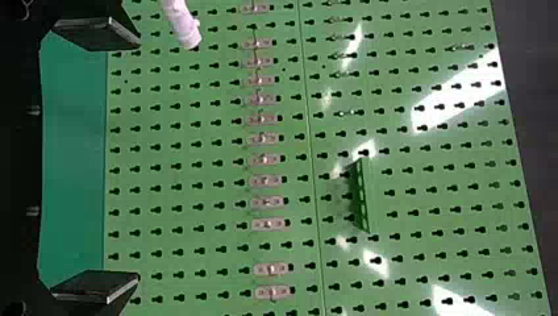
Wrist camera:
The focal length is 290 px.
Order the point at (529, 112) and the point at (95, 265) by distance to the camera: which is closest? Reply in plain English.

Weighing the point at (529, 112) against the point at (95, 265) for camera distance, the nearer is the point at (95, 265).

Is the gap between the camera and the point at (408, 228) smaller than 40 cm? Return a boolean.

False

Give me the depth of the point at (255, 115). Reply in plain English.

From where the picture was taken, the point at (255, 115) is about 69.4 cm away.

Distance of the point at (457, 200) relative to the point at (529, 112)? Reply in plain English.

The straight-line distance between the point at (529, 112) and the point at (457, 200) is 35.4 cm.

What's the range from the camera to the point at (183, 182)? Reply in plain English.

The photo places the point at (183, 182) at a depth of 67.3 cm.

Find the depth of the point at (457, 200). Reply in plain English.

Relative to the camera, the point at (457, 200) sits at a depth of 65.9 cm.

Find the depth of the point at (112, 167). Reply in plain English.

The range from the camera to the point at (112, 167) is 68.1 cm.

